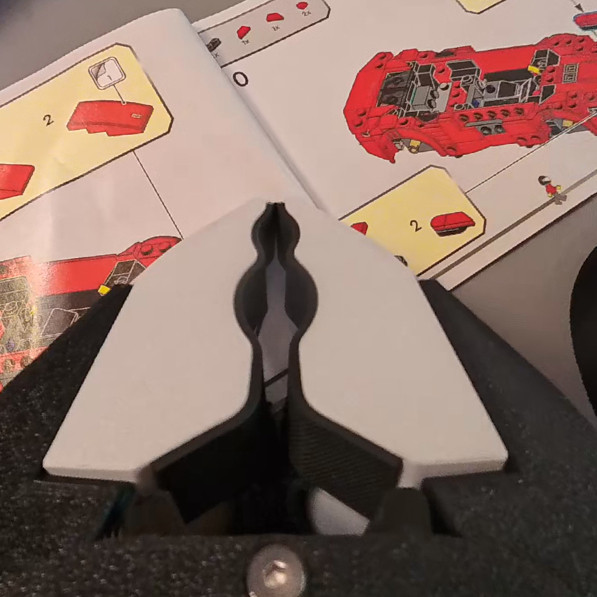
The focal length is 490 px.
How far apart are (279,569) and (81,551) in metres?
0.021

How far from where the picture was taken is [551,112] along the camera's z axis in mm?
169

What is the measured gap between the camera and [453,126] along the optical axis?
164 millimetres

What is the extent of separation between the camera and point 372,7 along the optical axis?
171 millimetres

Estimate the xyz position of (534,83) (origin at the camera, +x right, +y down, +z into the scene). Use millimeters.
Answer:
(85, -79, 171)

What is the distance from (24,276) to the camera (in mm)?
139

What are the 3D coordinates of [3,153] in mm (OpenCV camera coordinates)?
(-93, -47, 145)

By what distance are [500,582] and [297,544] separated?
2.1cm

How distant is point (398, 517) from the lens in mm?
62

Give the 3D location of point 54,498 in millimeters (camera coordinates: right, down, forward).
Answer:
(-30, 24, 64)

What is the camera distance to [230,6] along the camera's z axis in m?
0.165

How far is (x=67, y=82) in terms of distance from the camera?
0.147 metres

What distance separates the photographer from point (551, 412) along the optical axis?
7.5 centimetres

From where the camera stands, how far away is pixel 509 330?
153 millimetres
